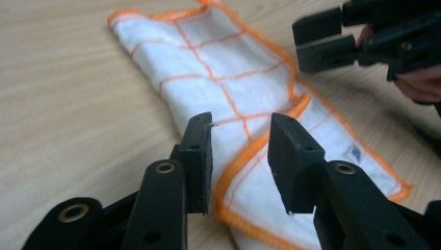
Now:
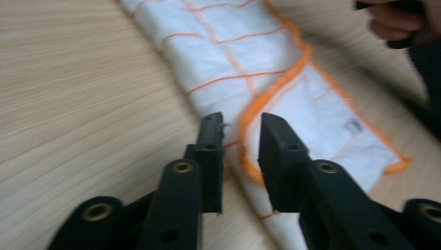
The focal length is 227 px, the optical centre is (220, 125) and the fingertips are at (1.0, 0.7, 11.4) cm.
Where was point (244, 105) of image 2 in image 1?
[239, 151]
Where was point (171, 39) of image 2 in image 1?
[167, 82]
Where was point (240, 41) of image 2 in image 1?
[239, 80]
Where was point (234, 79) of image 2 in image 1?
[231, 122]
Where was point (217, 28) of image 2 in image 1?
[216, 66]
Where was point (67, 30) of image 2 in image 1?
[67, 76]
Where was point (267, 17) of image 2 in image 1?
[266, 53]
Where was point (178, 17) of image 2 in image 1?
[175, 57]
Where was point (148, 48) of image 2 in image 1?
[146, 88]
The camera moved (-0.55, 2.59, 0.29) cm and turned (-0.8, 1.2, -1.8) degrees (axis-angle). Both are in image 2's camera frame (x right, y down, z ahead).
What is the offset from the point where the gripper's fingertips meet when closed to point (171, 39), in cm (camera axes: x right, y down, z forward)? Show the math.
Same point in image 1: (167, 82)
Lens distortion: small
Without the rotation = (167, 82) rotated by (0.8, -1.2, 1.8) degrees = (163, 77)
Parallax in y = 77 - 39 = 38 px
Pixels from centre = 77 - 125 = -48 px
Depth = (focal length * move down - pixels from centre * move ahead) / parallax = (227 * 2.59 - (-48) * 0.29) / 38 = (587.93 - (-13.92)) / 38 = 601.85 / 38 = 15.8 cm
Right of the camera = (x - centre x) * depth / focal length = (171 - 220) * 15.8 / 227 = -3.4 cm
Down from the camera = (y - centre y) * depth / focal length = (39 - 125) * 15.8 / 227 = -6.0 cm
Offset = (right, down, depth) - fingertips = (-3.4, -6.0, 15.8) - (1.0, 0.7, 11.4) = (-4.4, -6.7, 4.4) cm
Between the fingers? no
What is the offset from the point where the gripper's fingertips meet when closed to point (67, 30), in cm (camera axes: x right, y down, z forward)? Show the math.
Same point in image 1: (67, 76)
Lens distortion: small
Without the rotation = (67, 76) rotated by (0.8, -1.2, 1.8) degrees = (61, 67)
Parallax in y = 67 - 30 = 37 px
Pixels from centre = 67 - 125 = -58 px
Depth = (focal length * move down - pixels from centre * move ahead) / parallax = (227 * 2.59 - (-58) * 0.29) / 37 = (587.93 - (-16.82)) / 37 = 604.75 / 37 = 16.3 cm
Right of the camera ~ -11.2 cm
Down from the camera ~ -6.9 cm
Offset = (right, down, depth) - fingertips = (-11.2, -6.9, 16.3) - (1.0, 0.7, 11.4) = (-12.2, -7.6, 4.9) cm
Between the fingers? no
